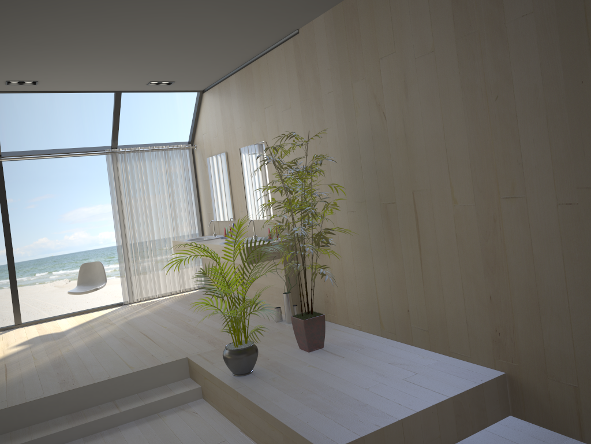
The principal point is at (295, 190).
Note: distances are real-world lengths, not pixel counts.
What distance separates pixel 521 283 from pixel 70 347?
420 cm

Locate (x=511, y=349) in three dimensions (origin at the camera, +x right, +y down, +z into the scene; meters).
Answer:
(1.32, 0.96, 3.12)

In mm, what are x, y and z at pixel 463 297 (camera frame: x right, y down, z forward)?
(1115, 705, 3398)

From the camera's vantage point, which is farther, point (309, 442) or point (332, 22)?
point (332, 22)

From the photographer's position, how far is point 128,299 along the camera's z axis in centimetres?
686

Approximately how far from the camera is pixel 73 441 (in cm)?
353

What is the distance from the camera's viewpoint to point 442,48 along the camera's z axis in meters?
3.33

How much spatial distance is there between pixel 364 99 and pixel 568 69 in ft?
5.45

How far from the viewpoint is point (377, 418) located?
277 centimetres

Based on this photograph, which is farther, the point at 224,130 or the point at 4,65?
the point at 224,130

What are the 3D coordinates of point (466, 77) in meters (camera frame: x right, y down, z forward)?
(1.07, -0.71, 3.19)

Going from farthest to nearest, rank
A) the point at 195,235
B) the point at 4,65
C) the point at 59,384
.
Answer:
the point at 195,235
the point at 4,65
the point at 59,384

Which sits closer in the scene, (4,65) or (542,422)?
(542,422)

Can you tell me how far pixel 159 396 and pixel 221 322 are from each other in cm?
142

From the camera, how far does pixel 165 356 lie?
14.3 ft

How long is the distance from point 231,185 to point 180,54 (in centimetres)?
189

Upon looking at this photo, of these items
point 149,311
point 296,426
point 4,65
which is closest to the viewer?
point 296,426

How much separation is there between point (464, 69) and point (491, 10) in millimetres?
375

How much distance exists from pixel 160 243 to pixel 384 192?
4.08 meters

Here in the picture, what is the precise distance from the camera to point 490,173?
311 cm

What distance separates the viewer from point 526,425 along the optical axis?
302 cm

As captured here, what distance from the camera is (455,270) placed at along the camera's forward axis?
343 centimetres

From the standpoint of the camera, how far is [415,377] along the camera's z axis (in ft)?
10.7
